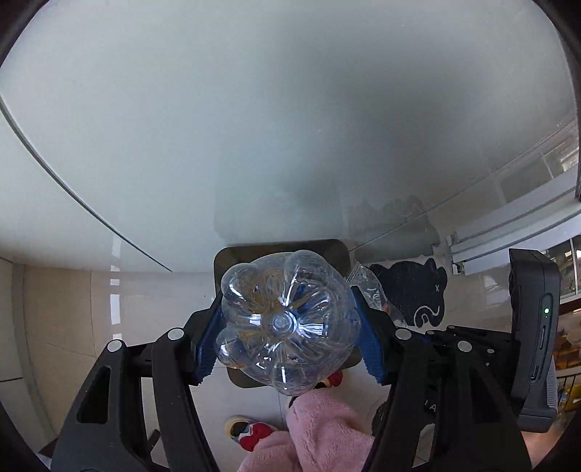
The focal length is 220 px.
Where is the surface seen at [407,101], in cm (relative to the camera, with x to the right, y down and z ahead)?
(5.8, -6.6, 8.6)

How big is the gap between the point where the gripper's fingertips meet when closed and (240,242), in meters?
0.188

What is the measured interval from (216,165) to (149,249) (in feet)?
0.811

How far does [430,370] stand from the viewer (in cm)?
5.4

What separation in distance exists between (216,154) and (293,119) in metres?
0.049

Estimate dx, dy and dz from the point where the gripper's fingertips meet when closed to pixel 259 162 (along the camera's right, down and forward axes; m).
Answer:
(-0.019, -0.079, 0.002)

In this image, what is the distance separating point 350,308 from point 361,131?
94mm

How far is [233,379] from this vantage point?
0.237 m

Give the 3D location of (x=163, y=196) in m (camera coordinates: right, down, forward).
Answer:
(-0.101, -0.029, 0.157)

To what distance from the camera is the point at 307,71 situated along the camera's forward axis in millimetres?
72

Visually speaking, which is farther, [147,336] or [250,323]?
[147,336]

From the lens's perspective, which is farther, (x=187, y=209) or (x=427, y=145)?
(x=187, y=209)

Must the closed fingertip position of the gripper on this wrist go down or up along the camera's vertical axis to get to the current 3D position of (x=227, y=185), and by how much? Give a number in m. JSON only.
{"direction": "up", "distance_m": 0.070}

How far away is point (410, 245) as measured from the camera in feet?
1.763

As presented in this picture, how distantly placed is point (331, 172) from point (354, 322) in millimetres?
104

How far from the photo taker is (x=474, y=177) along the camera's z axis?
16.3cm

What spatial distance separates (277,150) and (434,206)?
22.4 centimetres

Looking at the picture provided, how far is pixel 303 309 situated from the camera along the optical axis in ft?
0.308

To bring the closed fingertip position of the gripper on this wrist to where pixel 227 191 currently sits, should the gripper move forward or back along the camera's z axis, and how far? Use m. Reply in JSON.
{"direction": "forward", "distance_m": 0.035}

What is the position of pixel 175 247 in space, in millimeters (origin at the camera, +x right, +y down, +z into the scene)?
(-169, 20, 295)

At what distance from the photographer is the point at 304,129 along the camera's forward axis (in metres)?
0.108

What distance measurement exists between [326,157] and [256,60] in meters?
0.080

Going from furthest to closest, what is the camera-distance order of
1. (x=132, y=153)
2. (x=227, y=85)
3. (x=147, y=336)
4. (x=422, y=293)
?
(x=422, y=293), (x=147, y=336), (x=132, y=153), (x=227, y=85)

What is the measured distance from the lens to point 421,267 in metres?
0.837

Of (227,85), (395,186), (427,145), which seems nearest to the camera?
(227,85)

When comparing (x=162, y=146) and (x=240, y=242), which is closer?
(x=162, y=146)

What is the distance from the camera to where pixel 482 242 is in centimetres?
73.3
